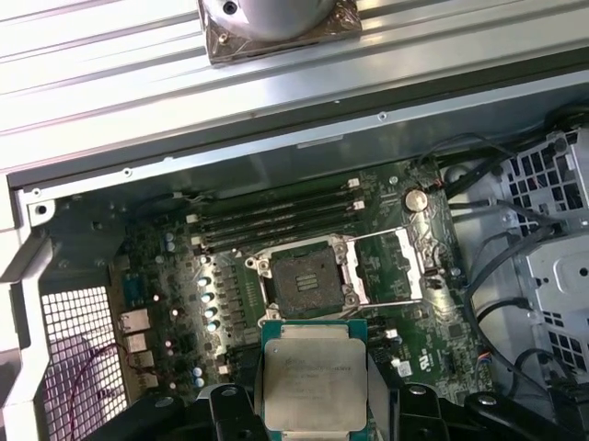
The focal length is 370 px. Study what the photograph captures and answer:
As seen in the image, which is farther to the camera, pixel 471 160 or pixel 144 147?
pixel 471 160

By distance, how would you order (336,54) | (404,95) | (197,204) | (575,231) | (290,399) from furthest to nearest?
1. (336,54)
2. (197,204)
3. (575,231)
4. (404,95)
5. (290,399)

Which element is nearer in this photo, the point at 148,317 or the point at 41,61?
the point at 148,317

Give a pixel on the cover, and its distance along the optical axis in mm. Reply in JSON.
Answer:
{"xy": [390, 267], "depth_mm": 333}

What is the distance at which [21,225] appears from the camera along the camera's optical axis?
19.4 cm

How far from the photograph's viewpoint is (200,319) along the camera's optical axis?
332 mm

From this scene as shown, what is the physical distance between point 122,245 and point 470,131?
31.3 centimetres

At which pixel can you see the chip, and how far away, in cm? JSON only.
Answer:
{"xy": [313, 381], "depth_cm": 15.3}

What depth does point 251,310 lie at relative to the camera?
332mm

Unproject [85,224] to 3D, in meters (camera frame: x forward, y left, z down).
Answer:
(0.243, 0.139, 0.000)

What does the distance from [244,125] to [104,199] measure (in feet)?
0.434

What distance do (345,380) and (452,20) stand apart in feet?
1.227

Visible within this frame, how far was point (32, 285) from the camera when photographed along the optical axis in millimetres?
206

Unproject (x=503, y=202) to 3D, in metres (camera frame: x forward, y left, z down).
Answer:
(0.341, -0.199, -0.021)

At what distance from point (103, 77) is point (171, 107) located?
7.9cm

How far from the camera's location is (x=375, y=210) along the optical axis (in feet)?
1.106

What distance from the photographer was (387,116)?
0.629ft

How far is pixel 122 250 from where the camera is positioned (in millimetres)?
319

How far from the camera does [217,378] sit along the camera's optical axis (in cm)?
32.3
